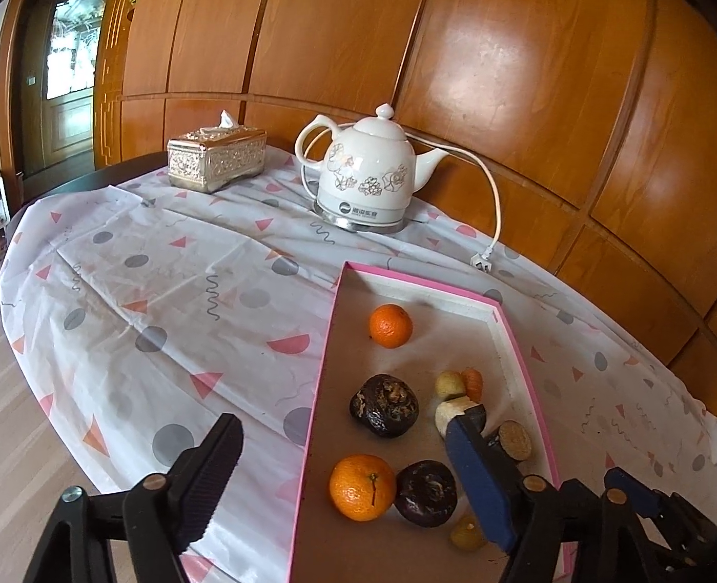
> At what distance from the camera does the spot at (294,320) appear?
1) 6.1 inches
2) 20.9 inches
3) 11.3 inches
3) 11.3 inches
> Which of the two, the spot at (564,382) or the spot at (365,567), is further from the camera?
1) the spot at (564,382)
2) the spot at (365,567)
1) the spot at (564,382)
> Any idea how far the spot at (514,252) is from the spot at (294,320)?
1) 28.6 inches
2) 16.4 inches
2) 16.4 inches
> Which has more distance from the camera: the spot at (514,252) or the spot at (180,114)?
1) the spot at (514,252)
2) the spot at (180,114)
2) the spot at (180,114)
